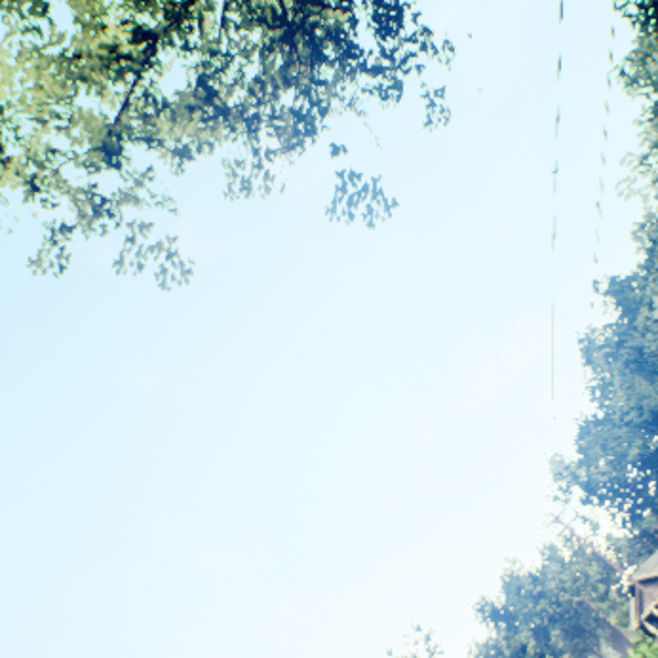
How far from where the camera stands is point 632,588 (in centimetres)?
4518

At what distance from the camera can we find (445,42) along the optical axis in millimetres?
15166

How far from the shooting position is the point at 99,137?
10.2 metres

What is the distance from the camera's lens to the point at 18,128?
14.1 metres

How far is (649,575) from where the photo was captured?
141ft

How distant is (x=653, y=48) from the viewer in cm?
5740

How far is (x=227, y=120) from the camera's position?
1732 centimetres

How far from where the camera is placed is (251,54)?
15.3 meters
